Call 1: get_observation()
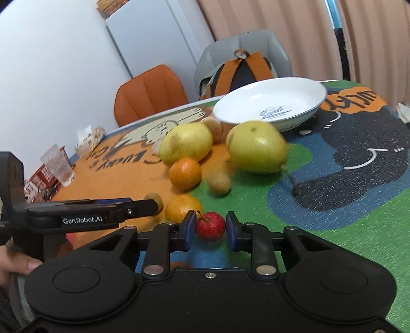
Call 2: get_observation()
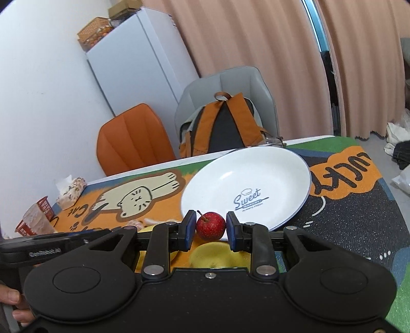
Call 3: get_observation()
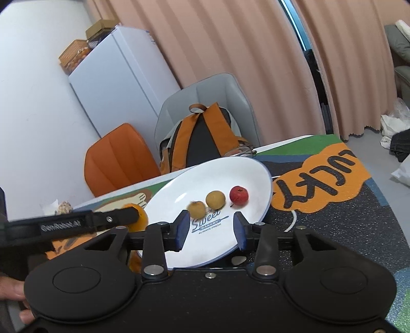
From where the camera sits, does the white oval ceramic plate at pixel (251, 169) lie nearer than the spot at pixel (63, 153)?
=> yes
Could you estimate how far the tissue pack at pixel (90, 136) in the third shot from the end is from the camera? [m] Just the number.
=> 0.648
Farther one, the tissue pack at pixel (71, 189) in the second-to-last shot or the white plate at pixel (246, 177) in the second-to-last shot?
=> tissue pack
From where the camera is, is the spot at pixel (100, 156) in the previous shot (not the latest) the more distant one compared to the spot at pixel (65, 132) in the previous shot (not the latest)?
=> yes
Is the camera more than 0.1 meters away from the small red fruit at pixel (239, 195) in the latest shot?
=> yes
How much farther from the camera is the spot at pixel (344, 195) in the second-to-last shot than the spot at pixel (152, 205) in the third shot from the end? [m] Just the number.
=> 0.052
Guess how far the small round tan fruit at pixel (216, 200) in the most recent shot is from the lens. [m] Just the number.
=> 0.262
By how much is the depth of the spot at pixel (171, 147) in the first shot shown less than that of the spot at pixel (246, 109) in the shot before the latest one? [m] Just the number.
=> 0.395
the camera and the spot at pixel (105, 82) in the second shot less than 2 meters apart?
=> yes
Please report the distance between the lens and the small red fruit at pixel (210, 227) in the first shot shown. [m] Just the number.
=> 0.134
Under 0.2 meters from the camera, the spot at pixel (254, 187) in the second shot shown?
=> no
